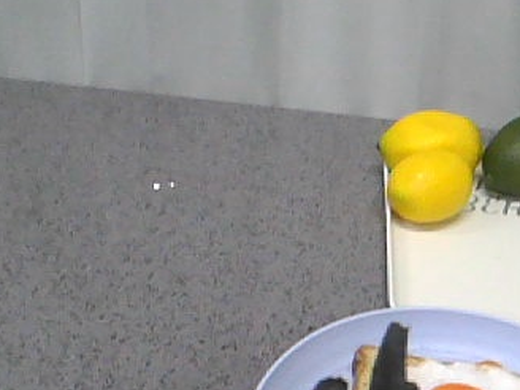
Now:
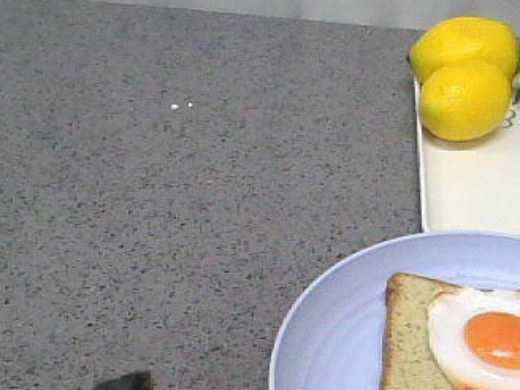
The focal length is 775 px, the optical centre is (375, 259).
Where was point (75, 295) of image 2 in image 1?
[55, 363]
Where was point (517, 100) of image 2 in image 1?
[479, 186]
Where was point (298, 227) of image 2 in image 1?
[272, 301]
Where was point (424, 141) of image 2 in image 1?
[392, 222]
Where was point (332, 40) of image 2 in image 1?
[307, 127]
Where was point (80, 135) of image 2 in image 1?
[65, 211]
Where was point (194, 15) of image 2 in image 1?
[177, 101]
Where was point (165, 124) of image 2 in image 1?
[147, 202]
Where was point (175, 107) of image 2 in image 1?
[157, 186]
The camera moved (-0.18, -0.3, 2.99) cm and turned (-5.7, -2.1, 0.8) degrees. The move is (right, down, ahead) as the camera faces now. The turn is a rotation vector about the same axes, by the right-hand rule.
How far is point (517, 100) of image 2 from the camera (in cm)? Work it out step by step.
Same point in image 1: (479, 186)
Lens distortion: small
With the camera's turn undone = (479, 186) rotated by (5.7, 2.1, -0.8) degrees = (508, 105)
Shift in x = 508 − 517 = -9 px, too small to triangulate
Depth ≈ 64.2 cm
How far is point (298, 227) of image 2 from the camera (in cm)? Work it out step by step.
Same point in image 1: (272, 301)
Lens distortion: small
With the camera's turn undone = (272, 301) rotated by (5.7, 2.1, -0.8) degrees = (301, 225)
Shift in x = 301 − 298 = 3 px, too small to triangulate
Depth ≈ 48.9 cm
